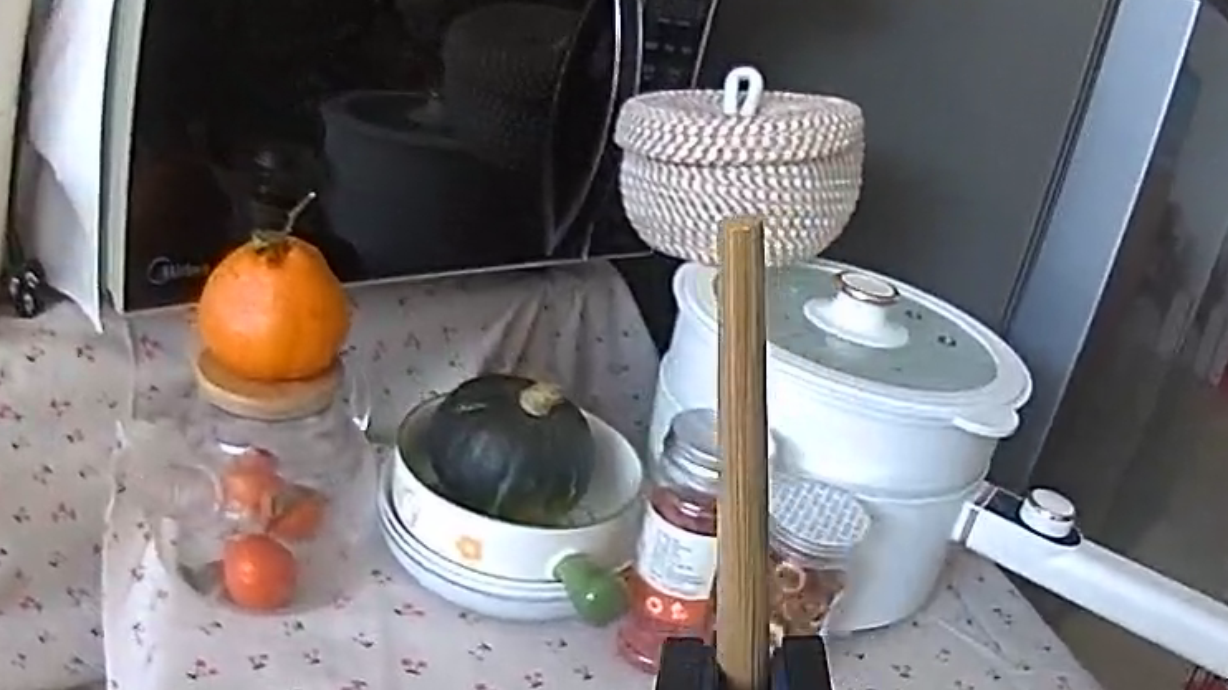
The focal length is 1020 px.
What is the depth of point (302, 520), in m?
0.574
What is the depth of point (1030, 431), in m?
0.866
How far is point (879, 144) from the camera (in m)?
0.908
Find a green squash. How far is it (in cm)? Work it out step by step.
Location: (513, 454)
Edges: (426, 429), (594, 466)
Apparent size = √((594 − 426)² + (466 − 429)²) = 172 px
Real size ≈ 10.2 cm
Depth = focal length × real size / apparent size = 1020 × 10.2 / 172 = 60.5 cm
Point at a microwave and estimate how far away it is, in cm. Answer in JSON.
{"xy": [394, 73], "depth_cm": 59.8}
